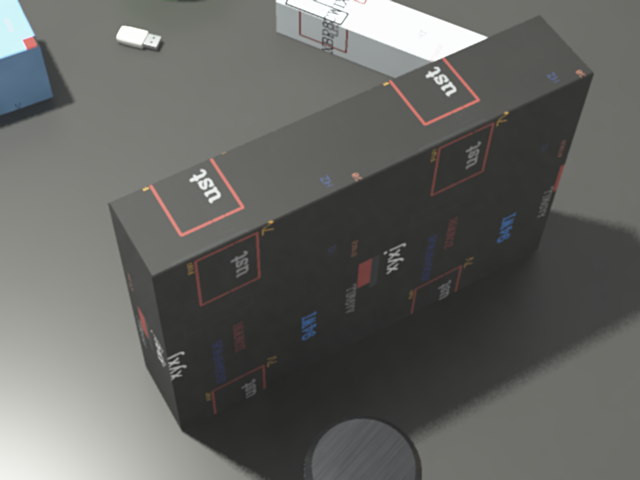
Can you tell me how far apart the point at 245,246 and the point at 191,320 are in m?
0.063

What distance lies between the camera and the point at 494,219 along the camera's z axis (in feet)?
2.602

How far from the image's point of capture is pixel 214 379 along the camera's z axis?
754 millimetres

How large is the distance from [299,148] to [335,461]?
0.588 ft

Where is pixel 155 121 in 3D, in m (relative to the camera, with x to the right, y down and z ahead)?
(-0.133, -0.096, 0.936)

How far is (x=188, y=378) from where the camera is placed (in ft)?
2.407

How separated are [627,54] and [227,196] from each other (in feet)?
1.564

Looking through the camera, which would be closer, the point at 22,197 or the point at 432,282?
the point at 432,282

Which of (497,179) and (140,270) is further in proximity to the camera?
(497,179)

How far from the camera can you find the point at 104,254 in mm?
865

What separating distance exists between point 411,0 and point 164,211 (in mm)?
450

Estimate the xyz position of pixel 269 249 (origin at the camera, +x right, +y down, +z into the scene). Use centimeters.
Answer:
(-2.9, 0.5, 66.5)

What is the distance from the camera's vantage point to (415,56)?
933mm

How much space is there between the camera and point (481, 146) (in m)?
0.704

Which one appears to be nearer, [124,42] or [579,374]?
[579,374]

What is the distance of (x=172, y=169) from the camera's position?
35.82 inches

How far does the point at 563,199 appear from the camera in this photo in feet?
2.956
